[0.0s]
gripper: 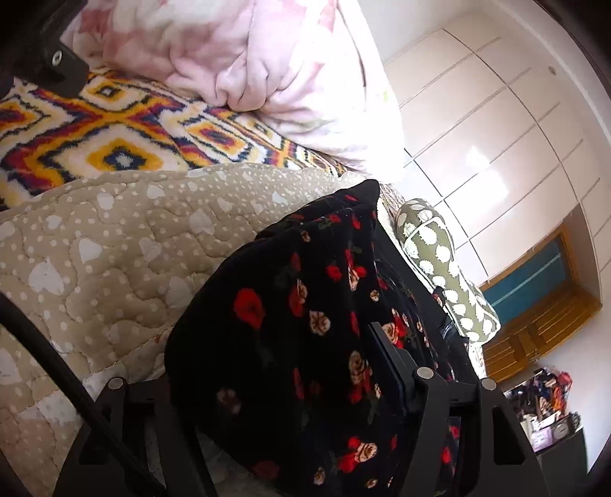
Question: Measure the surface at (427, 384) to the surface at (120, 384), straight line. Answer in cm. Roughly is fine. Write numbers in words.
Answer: Ten centimetres.

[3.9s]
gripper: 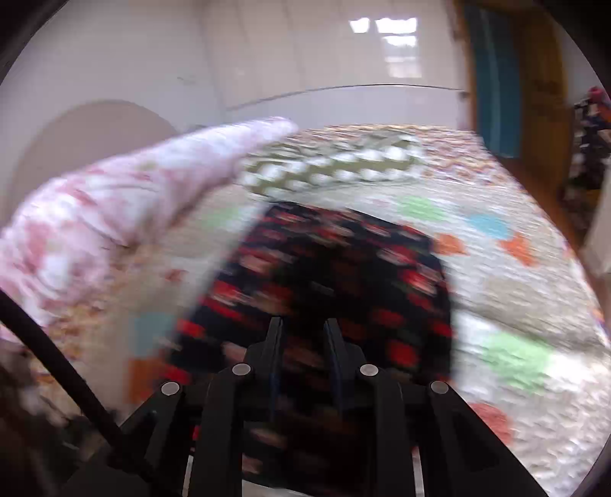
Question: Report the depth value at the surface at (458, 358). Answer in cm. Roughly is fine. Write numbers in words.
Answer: Twenty centimetres.

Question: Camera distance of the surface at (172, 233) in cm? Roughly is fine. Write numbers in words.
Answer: Fifty-four centimetres.

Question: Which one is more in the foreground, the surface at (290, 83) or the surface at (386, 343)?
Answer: The surface at (386, 343).

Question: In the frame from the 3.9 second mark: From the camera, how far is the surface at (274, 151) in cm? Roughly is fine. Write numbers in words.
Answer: Fifty centimetres.

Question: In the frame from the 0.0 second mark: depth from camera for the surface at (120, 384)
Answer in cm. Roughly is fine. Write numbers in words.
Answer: Five centimetres.

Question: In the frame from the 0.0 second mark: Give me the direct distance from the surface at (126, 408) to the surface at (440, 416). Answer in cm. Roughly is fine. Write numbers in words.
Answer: Nine centimetres.

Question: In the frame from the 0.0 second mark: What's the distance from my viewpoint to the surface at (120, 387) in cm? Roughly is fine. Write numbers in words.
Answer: Five centimetres.

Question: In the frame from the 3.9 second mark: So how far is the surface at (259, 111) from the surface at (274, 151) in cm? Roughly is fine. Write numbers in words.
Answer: One hundred seventy-one centimetres.

